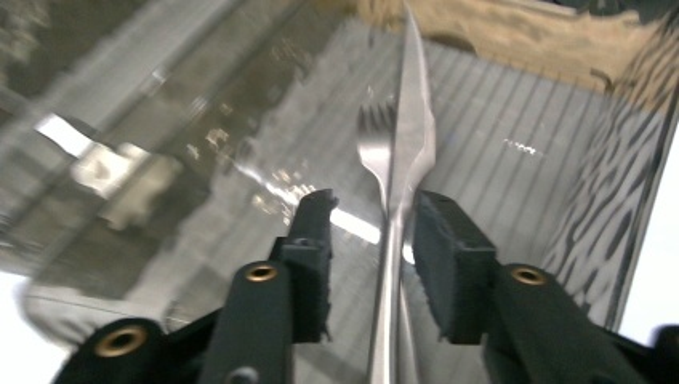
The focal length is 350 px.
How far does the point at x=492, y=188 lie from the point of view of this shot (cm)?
19cm
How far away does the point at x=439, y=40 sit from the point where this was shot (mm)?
240mm
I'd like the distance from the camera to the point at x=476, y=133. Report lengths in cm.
20cm
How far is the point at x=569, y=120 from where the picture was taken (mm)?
201mm
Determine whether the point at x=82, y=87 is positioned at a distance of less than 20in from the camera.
Yep
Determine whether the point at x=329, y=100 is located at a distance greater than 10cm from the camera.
Yep
